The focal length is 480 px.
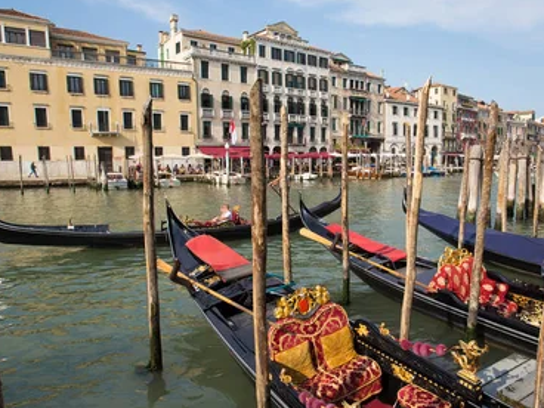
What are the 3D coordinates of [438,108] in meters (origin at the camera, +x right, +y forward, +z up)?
(16.04, 44.84, 9.20)

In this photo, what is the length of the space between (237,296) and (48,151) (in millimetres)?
23829

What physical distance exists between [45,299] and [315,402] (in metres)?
5.61

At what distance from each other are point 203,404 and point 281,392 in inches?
46.7

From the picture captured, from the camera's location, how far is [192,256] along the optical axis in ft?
22.3

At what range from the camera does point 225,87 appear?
31.0 meters

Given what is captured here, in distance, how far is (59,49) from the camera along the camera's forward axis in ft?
86.1

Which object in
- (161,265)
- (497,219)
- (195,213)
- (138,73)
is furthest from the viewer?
(138,73)

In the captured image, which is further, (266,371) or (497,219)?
(497,219)

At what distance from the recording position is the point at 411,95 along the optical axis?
155 feet

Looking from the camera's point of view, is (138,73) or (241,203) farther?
(138,73)

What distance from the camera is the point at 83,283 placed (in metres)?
8.25

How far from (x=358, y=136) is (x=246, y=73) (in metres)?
11.0

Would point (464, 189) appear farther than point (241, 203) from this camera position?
No

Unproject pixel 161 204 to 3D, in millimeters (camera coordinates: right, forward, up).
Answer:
(-4145, 19000, -43)

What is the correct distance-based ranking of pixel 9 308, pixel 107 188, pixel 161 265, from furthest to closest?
pixel 107 188
pixel 9 308
pixel 161 265

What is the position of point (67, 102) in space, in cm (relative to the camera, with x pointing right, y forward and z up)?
(-1044, 2643, 521)

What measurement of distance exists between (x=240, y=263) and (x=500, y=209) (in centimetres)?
699

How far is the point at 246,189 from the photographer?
82.8ft

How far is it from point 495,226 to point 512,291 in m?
8.31

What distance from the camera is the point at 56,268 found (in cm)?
922

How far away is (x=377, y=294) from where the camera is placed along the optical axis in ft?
23.2

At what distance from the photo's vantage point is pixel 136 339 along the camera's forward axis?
5.80m
